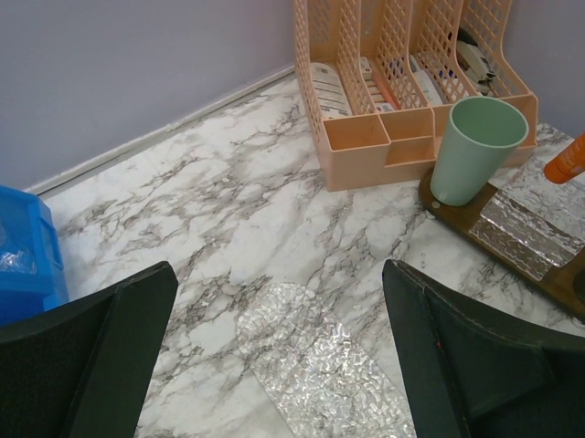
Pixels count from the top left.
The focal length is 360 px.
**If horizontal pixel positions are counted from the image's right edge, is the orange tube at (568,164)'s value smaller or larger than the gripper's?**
smaller

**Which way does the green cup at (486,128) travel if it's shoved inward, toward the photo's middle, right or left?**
left

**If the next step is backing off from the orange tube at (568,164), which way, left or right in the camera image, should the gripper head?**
left

